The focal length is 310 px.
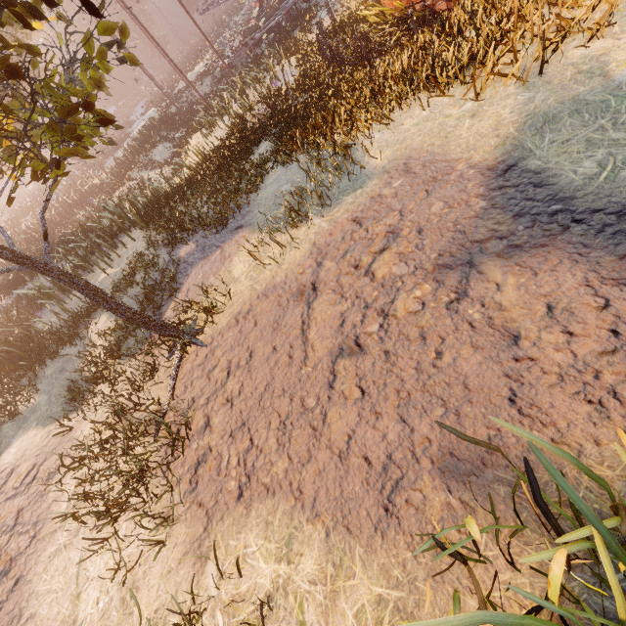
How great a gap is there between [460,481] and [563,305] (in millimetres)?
1699

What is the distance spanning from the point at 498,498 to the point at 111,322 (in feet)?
27.9

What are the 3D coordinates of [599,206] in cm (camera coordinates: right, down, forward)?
(264, -98, 288)

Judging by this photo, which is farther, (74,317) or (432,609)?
(74,317)

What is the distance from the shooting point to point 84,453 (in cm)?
532

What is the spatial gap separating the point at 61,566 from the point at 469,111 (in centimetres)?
842

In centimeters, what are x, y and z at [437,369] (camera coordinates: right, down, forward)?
(119, 54, 298)

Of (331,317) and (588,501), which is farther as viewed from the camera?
(331,317)

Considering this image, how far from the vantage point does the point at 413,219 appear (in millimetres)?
4133

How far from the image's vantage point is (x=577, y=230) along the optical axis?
2.89 meters

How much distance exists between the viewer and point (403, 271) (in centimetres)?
379

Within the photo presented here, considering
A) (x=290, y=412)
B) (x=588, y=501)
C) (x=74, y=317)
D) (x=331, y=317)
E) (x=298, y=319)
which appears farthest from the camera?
(x=74, y=317)

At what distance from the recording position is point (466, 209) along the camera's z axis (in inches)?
147

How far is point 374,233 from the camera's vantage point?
443cm

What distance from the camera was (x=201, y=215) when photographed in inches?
320

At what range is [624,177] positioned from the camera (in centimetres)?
288

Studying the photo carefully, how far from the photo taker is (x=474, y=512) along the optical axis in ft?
7.57

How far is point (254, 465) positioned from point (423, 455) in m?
1.93

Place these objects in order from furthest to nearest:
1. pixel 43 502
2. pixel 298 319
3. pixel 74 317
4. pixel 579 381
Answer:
pixel 74 317 → pixel 43 502 → pixel 298 319 → pixel 579 381

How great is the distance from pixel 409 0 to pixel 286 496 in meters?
14.0

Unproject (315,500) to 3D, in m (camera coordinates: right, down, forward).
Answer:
(0.02, 1.80, 3.01)

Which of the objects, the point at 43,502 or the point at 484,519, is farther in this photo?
the point at 43,502

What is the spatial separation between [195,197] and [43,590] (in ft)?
30.4
